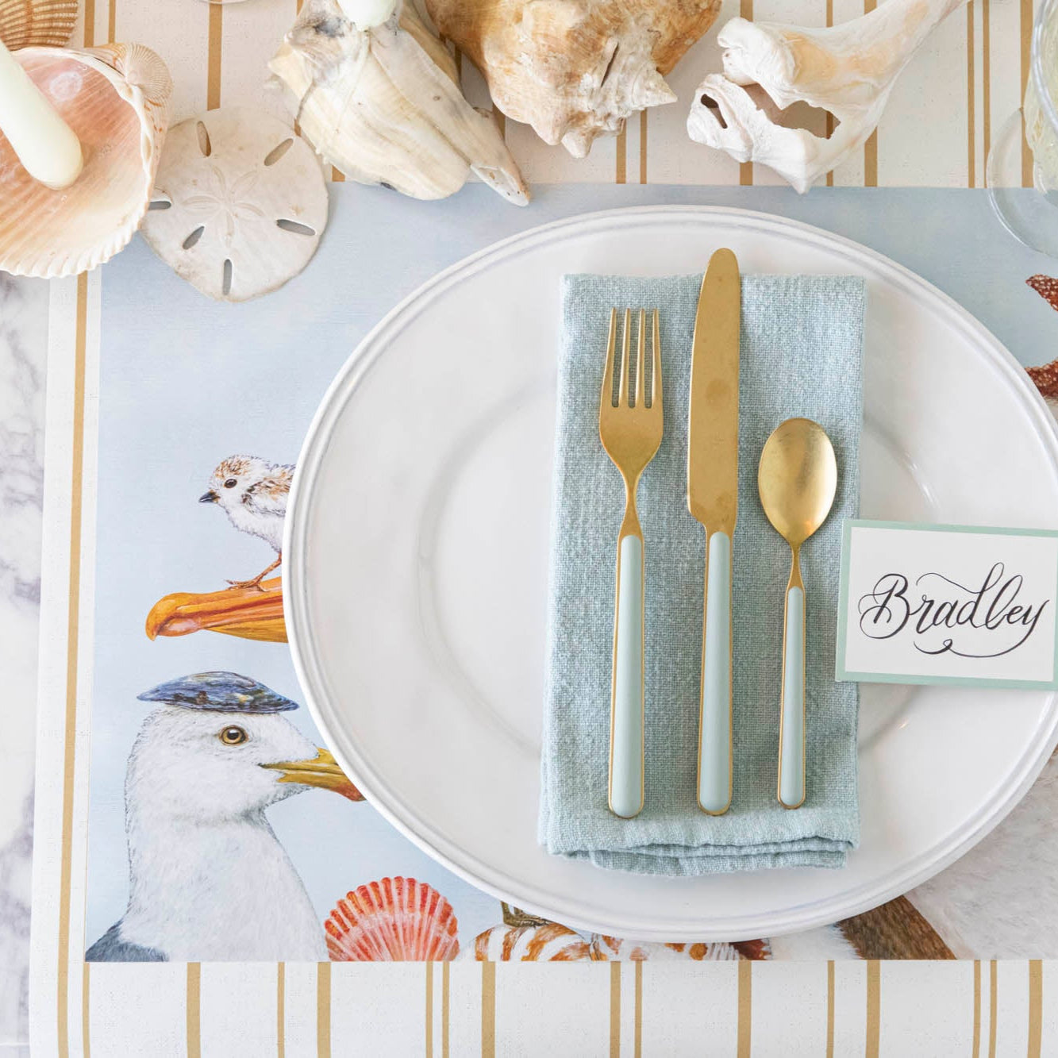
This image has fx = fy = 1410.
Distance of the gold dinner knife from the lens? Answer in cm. Roughly 58.6 centimetres
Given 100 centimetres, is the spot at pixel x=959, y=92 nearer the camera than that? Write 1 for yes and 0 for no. 1
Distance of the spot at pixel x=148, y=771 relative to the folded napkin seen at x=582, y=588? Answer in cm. Roughly 21.2 centimetres
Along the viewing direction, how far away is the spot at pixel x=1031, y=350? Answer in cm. Roughly 62.8 centimetres
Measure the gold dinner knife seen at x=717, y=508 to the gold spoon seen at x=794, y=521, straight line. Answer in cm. Roughly 3.4 centimetres
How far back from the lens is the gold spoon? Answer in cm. Roughly 58.9 centimetres
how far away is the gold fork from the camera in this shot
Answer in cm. Roughly 57.4 centimetres
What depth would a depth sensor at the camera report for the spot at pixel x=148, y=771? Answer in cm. Roughly 62.7 centimetres
